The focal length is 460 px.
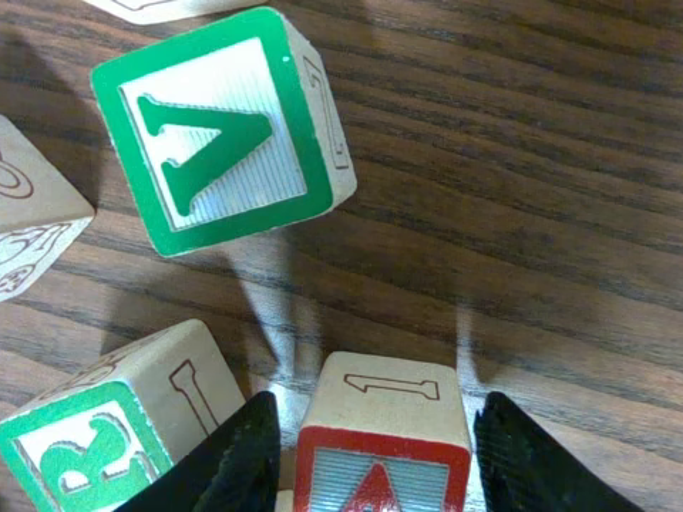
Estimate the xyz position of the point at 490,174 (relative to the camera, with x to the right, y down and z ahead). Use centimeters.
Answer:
(3.1, -1.7, 9.3)

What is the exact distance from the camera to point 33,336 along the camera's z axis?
0.12m

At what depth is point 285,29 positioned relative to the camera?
0.211ft

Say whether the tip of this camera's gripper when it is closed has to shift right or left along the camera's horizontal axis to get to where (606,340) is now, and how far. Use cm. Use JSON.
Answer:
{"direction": "right", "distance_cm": 5.2}

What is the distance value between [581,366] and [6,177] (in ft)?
0.40

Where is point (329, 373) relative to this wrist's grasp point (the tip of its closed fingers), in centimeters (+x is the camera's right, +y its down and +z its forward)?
(-0.8, -1.0, -0.1)

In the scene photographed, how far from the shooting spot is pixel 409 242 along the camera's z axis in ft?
0.32

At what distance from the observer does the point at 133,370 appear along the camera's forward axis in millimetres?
83

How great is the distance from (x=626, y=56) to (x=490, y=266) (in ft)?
0.16

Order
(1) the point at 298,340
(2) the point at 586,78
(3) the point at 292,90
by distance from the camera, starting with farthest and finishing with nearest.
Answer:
(1) the point at 298,340 > (2) the point at 586,78 > (3) the point at 292,90

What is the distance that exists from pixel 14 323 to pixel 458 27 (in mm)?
122

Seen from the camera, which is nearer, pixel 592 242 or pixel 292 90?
pixel 292 90

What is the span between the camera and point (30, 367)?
0.12m

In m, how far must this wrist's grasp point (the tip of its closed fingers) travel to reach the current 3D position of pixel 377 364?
0.01

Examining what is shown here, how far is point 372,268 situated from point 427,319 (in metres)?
0.02

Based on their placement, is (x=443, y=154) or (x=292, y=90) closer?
(x=292, y=90)

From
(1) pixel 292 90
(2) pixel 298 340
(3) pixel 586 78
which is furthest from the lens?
(2) pixel 298 340

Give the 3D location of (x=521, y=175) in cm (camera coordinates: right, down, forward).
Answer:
(3.7, -1.6, 9.2)

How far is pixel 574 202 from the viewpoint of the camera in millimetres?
92

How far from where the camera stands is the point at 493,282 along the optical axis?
0.319 ft

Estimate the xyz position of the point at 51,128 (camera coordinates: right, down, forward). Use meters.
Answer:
(-0.063, -0.028, 0.105)

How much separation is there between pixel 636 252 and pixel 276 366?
8.3 cm

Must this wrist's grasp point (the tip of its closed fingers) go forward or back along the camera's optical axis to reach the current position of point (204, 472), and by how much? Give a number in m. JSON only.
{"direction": "back", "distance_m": 0.029}

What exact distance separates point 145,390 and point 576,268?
8.7cm

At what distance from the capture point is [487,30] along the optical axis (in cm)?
8.7

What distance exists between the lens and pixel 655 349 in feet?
0.31
